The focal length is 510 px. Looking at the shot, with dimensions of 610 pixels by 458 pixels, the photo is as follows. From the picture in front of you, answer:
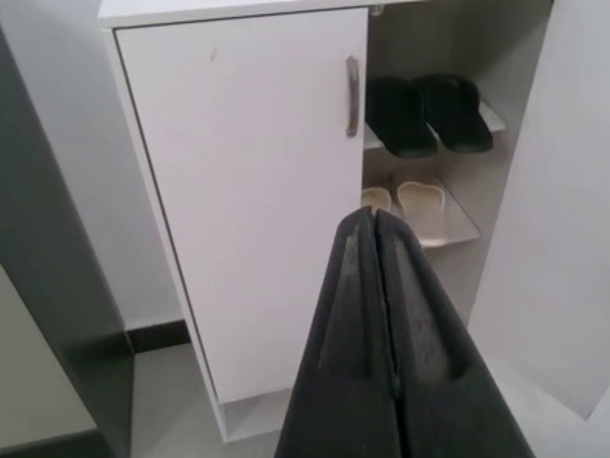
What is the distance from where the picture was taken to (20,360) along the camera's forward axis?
27.64 inches

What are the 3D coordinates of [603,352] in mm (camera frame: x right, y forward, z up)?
(443, 711, -183)

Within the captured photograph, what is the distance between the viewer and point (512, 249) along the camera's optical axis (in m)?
0.76

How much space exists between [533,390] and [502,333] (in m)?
0.26

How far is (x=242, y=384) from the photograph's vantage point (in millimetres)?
842

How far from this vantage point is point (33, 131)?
75.5 cm

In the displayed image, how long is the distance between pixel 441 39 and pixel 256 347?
23.29 inches

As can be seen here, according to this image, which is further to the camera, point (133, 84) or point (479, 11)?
point (479, 11)

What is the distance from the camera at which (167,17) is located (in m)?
0.48

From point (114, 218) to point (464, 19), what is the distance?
682mm

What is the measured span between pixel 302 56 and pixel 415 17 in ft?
1.23

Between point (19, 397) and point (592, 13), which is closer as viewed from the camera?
point (592, 13)

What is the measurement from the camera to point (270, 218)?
640 mm

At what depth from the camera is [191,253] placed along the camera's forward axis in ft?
2.12

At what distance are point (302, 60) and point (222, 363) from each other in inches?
19.24

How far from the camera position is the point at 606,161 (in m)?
0.61

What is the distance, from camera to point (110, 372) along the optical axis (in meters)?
0.91

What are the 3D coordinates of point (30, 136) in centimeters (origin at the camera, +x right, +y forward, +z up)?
(-39.3, 74.5, 13.2)

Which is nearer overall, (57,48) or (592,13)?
(592,13)

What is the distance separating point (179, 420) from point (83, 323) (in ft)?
0.95

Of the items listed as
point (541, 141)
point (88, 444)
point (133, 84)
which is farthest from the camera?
point (88, 444)

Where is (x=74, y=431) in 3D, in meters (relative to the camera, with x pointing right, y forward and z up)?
(-0.371, 0.819, -0.327)

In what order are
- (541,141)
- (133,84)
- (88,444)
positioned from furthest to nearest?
(88,444) > (541,141) > (133,84)
